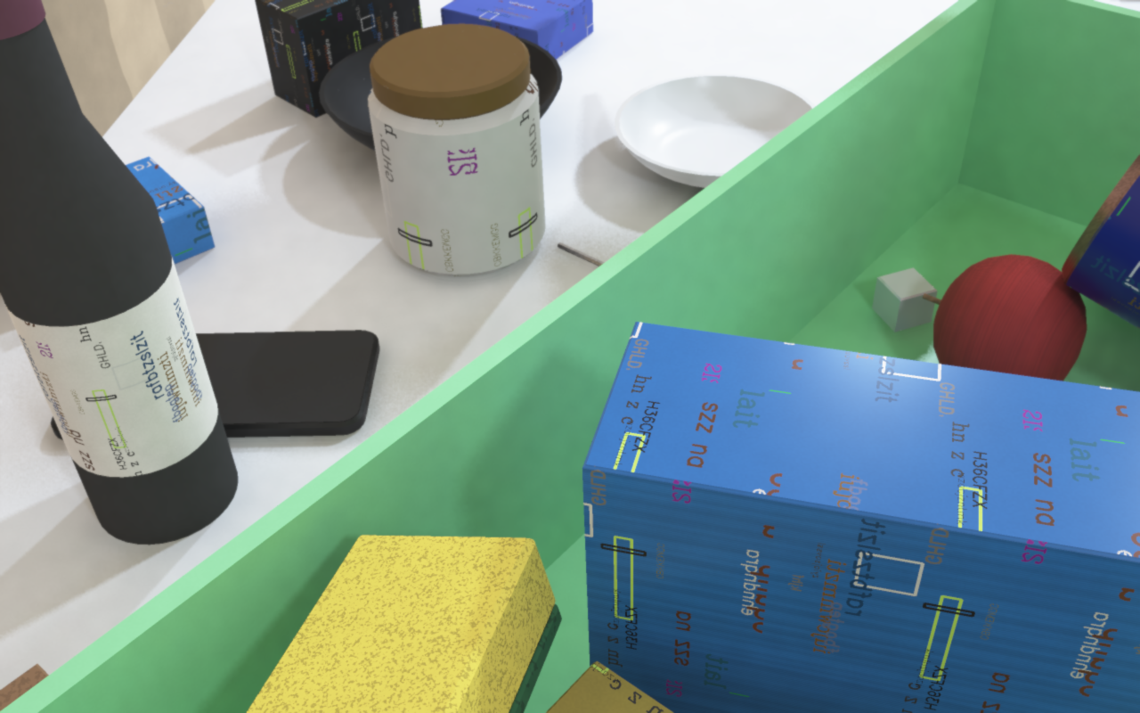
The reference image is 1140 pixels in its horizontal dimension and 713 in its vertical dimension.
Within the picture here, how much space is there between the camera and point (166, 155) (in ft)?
2.398

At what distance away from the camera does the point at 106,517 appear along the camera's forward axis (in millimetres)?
481

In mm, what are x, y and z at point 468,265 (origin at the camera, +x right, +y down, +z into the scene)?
(-52, -47, 610)

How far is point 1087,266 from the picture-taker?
1.522 ft

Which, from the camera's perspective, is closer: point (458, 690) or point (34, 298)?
point (458, 690)

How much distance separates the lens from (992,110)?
0.634 meters

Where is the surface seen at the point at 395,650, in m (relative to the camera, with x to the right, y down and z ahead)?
(-0.043, 0.073, 0.293)

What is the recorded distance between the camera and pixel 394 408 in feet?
1.786

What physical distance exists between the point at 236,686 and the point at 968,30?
46.4 centimetres

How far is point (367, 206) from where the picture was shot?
0.678 m

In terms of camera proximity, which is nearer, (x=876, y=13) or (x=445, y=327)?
(x=445, y=327)

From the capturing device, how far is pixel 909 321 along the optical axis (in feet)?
1.863

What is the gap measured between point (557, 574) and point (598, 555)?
156 mm

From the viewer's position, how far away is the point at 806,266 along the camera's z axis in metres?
0.547

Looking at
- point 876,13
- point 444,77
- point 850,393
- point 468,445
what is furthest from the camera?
point 876,13

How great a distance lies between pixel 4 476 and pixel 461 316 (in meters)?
0.222

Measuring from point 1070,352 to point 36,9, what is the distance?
0.412 m
